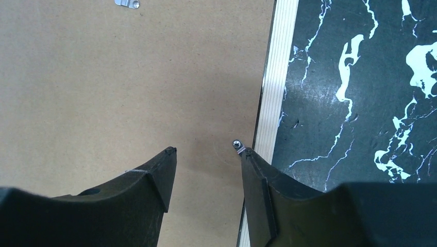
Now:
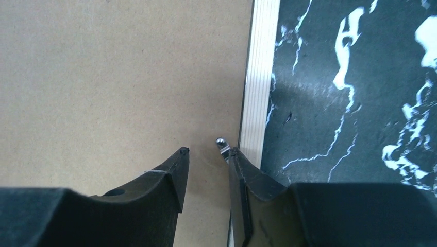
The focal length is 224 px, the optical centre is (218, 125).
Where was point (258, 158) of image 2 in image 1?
[270, 157]
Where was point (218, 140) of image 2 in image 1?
[235, 142]
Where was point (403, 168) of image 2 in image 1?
[391, 170]
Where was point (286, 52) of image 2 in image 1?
[297, 67]
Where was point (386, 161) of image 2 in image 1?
[377, 164]
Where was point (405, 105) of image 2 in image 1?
[395, 117]
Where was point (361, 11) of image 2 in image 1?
[362, 36]
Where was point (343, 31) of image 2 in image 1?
[346, 52]
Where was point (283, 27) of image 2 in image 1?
[295, 46]
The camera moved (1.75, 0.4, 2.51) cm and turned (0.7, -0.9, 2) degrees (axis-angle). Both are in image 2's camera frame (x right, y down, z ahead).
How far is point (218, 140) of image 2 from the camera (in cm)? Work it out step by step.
In image 1: (235, 142)
Lens distortion: small
Without the rotation = (235, 142) rotated by (-0.7, 0.9, -2) degrees = (239, 144)
Shift in x = 239 - 218 = 21 px
Pixels from centre = 239 - 218 = 21 px
Depth = (focal length * move right - pixels from centre * move ahead) / shift = (224 * 1.75 - 21 * 2.51) / 21 = (392 - 52.71) / 21 = 339.29 / 21 = 16.2 cm
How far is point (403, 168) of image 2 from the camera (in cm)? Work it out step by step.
In image 1: (391, 170)
Lens distortion: small
Without the rotation = (391, 170) rotated by (-0.7, 0.9, -2) degrees = (399, 167)
Shift in x = 399 - 403 = -4 px, too small to triangulate
Depth by eye: about 15.0 cm
